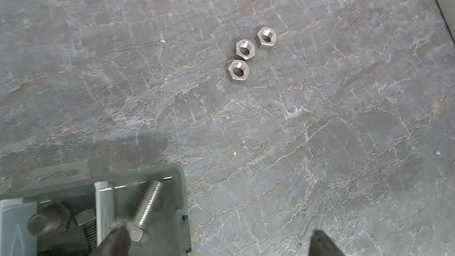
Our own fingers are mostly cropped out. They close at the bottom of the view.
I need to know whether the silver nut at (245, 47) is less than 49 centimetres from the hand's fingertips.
yes
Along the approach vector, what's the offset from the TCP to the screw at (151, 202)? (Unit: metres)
0.112 metres
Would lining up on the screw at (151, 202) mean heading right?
no
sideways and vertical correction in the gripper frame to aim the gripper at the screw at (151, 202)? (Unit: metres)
left 0.059 metres and down 0.106 metres
